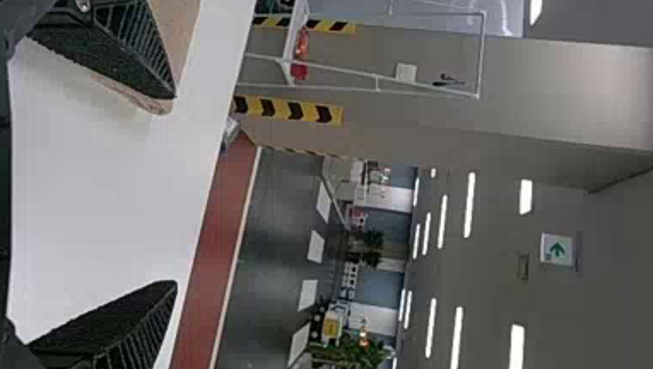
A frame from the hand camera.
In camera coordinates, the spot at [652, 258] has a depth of 219.4 centimetres.
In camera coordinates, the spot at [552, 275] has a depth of 331.2 centimetres.
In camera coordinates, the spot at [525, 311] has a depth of 375.1 centimetres.
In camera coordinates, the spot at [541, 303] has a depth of 345.3 centimetres.
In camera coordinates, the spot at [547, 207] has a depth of 360.4 centimetres.
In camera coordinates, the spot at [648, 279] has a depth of 219.3 centimetres.
